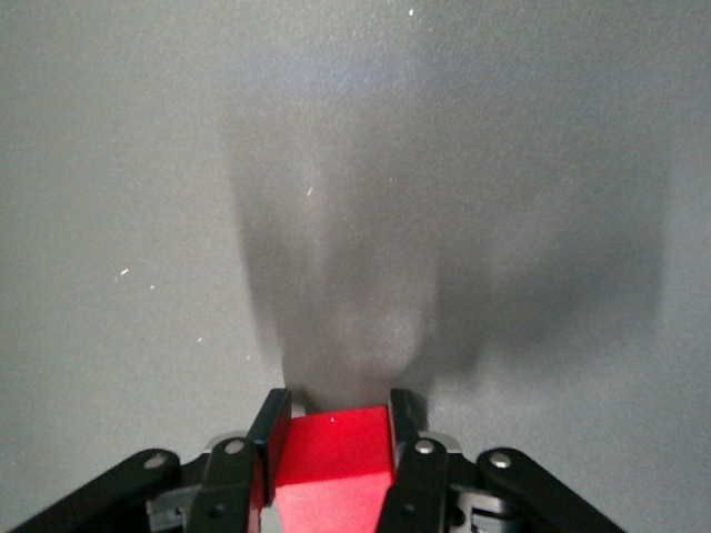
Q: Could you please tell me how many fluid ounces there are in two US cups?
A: 16 fluid ounces
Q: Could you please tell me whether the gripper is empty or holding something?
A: Holding something
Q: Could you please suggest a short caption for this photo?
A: Robot gripper holding a red block
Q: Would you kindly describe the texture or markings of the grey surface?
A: It looks finely grained, with a few tiny pale specks scattered on it.
Q: How far is the spot at pixel (464, 249) to the red cube @ (330, 466), in cm? Roughly is fine.
A: about 8 cm
